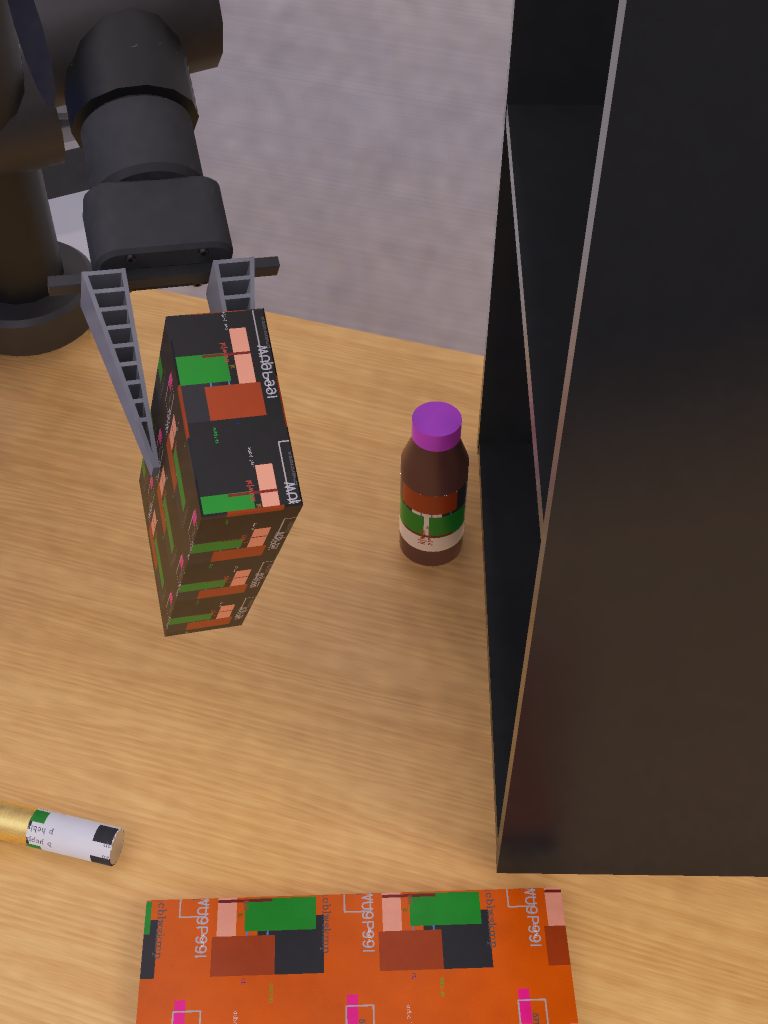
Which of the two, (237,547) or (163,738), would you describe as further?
(163,738)

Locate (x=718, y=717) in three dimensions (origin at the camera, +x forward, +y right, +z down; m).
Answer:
(0.609, 0.153, 0.094)

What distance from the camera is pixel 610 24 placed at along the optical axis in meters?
0.693

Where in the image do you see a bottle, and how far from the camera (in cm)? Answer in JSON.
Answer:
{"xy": [433, 486], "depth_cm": 81.2}

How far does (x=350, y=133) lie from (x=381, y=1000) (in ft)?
2.841

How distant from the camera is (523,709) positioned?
0.606m

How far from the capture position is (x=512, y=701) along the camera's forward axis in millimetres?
789

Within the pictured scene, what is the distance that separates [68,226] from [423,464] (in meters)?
1.377

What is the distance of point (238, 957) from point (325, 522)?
30.9 centimetres

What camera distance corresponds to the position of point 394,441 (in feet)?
3.101

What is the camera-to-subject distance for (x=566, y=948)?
0.685 metres

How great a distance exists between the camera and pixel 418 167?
1.287 meters

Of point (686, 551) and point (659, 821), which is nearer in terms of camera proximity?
point (686, 551)

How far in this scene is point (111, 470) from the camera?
36.44 inches

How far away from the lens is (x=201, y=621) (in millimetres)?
651

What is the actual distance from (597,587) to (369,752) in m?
0.281

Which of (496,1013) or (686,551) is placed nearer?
(686,551)

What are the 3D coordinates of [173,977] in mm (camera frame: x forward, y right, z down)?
(674, -106, 235)
